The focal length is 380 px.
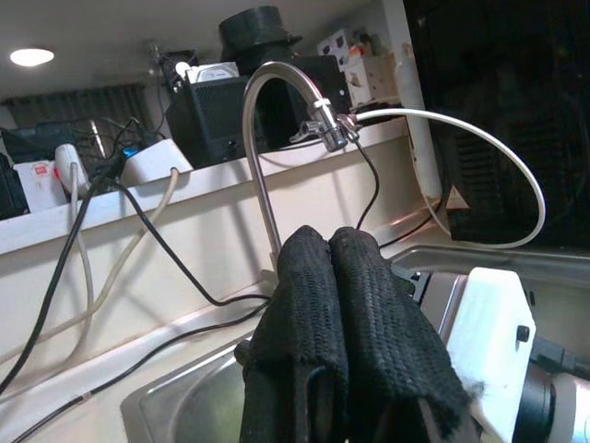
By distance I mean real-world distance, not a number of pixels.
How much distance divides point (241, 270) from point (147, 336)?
169mm

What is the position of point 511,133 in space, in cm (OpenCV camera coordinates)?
(31.2, -13.8, 54.9)

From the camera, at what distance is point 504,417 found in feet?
0.410

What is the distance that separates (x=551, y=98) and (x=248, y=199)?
1.498 feet

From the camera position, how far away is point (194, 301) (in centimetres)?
57.0

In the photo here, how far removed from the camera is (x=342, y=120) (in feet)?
1.281

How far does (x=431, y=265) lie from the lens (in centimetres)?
62.9

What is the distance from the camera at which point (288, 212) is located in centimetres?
65.4

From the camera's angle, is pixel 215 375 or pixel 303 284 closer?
pixel 303 284

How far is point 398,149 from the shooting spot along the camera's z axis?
0.785 metres

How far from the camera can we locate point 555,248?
1.774 ft

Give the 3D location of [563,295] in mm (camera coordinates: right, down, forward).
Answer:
(335, 88, 474)

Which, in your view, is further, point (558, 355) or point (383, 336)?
point (558, 355)

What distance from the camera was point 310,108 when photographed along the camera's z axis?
0.395 metres

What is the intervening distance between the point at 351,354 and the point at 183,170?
47.7cm

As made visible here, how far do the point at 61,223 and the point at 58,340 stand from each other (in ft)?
0.492

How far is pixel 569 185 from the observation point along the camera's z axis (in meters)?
0.513

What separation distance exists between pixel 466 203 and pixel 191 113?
1.642ft

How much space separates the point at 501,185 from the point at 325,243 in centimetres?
57.2

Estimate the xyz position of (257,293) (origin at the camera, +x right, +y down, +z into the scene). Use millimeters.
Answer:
(-68, 108, 604)

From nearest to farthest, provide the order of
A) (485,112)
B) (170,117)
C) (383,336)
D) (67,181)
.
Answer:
(383,336) → (67,181) → (485,112) → (170,117)

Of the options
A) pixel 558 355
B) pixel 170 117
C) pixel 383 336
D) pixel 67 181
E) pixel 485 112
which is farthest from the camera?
pixel 170 117
